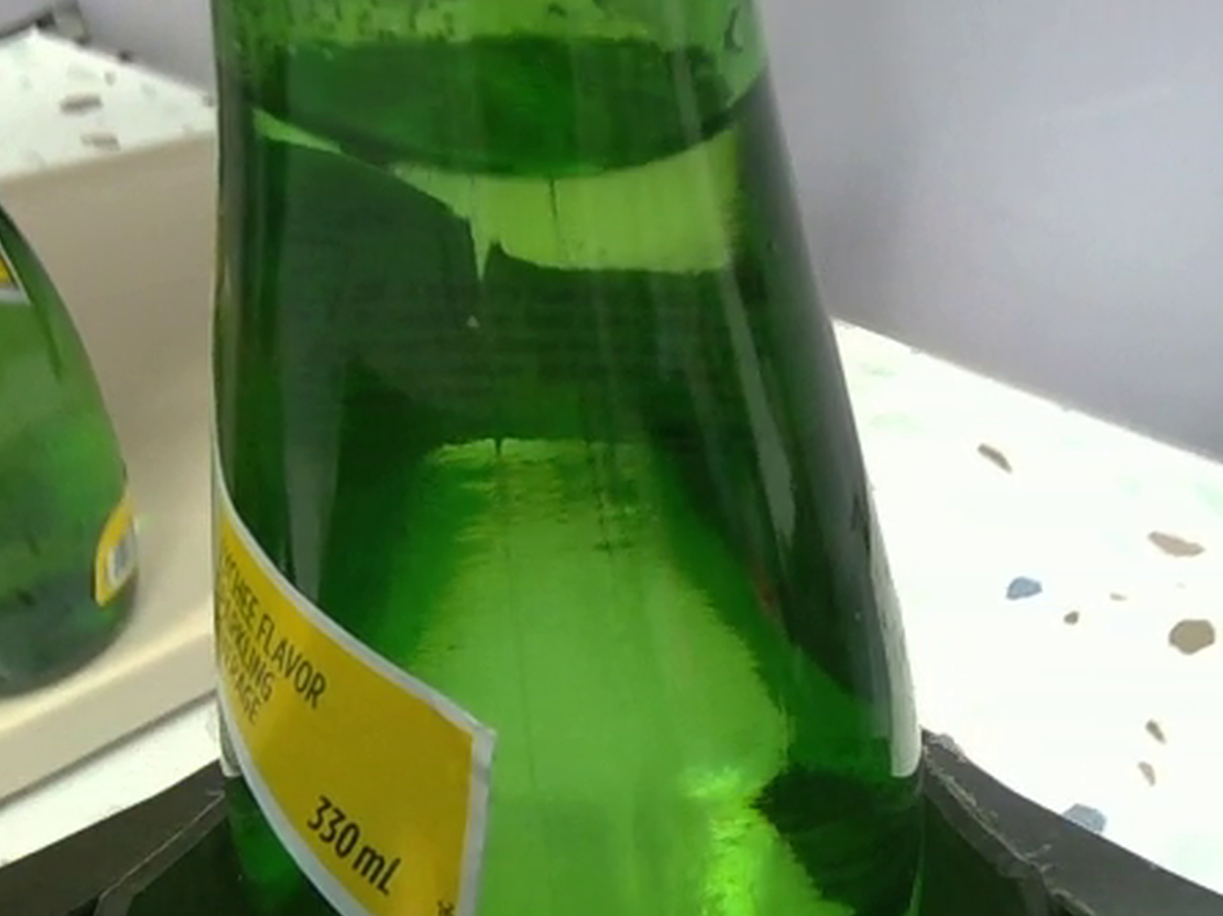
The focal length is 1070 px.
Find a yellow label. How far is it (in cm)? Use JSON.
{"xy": [363, 766], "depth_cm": 7.6}
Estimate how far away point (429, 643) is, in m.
0.07
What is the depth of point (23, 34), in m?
0.54
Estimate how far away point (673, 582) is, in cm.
7.6
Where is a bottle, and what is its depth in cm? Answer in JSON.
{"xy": [571, 744], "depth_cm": 7.5}
